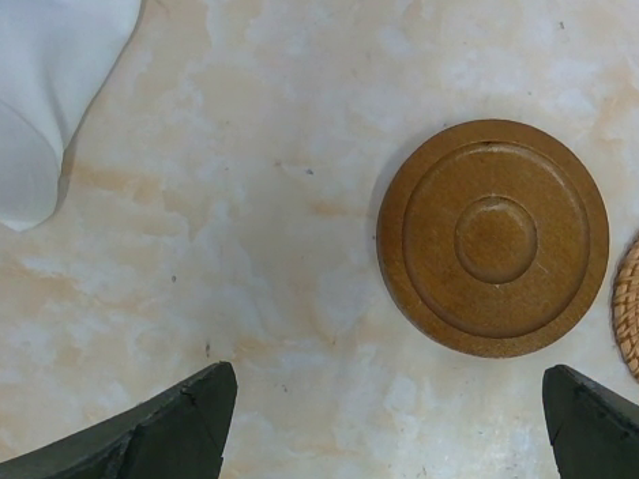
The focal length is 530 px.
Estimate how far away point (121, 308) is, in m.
0.230
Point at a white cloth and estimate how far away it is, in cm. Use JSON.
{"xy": [32, 51], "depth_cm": 20.6}
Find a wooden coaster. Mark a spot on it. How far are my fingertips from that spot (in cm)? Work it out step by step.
Where the fingertips would meet: pixel (389, 379), depth ≈ 14.9 cm
Wooden coaster: pixel (492, 236), depth ≈ 24.7 cm
Forward = object depth − fingertip depth = 24.7 − 14.9 = 9.8 cm
Right of the fingertips ≈ 4.9 cm
Down from the fingertips ≈ -5.4 cm
Straight-line distance = √(forward² + right² + down²) = √(9.8² + 4.9² + (-5.4)²) = 12.2 cm
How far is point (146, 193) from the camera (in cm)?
23.1
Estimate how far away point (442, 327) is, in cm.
23.9
